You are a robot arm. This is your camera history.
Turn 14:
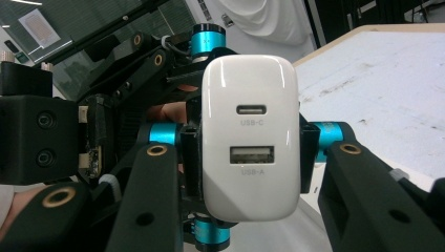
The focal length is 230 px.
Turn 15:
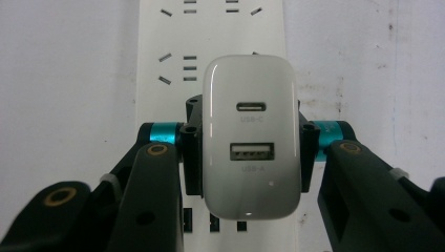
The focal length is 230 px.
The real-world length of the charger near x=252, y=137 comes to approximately 6.0 centimeters.
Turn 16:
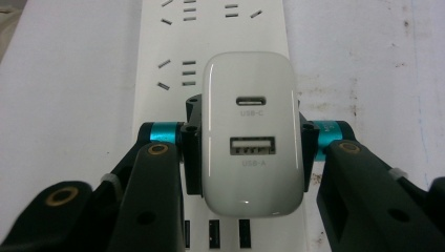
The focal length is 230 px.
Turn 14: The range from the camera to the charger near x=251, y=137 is 7.8 centimeters.
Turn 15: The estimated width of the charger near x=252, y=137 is 3.4 centimeters.
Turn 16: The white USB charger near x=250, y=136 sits 7.9 centimeters from the camera.
